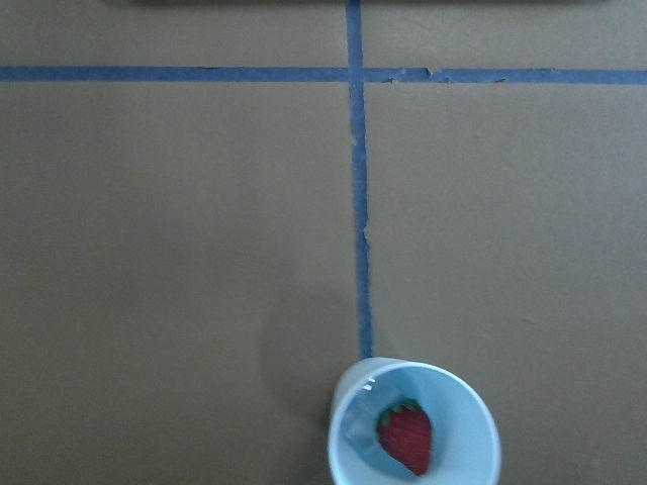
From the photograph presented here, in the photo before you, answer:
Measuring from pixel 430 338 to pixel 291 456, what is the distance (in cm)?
11.2

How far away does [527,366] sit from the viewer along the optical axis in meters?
0.301

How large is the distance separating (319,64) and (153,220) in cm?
14.8

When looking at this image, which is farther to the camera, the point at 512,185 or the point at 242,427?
the point at 512,185

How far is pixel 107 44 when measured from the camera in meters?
0.303

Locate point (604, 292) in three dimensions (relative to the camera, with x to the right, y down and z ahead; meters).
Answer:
(0.184, 0.031, 0.308)

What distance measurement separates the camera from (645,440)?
301 mm

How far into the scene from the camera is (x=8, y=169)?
29.4 cm

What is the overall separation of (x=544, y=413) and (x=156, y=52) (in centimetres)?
34.1

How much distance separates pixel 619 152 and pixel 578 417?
0.584ft

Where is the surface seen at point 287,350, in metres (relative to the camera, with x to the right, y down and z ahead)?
(-0.023, 0.066, 0.294)

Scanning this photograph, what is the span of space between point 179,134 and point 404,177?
0.148 metres

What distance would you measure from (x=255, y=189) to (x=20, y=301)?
6.27 inches

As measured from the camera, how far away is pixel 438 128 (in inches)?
12.23

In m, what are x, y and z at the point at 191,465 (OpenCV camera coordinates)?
(-0.080, 0.134, 0.285)

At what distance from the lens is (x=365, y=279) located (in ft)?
0.985

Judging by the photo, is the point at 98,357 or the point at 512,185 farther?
the point at 512,185

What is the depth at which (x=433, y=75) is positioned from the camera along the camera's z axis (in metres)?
0.313

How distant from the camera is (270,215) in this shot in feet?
0.986

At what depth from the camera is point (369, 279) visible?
0.300 metres
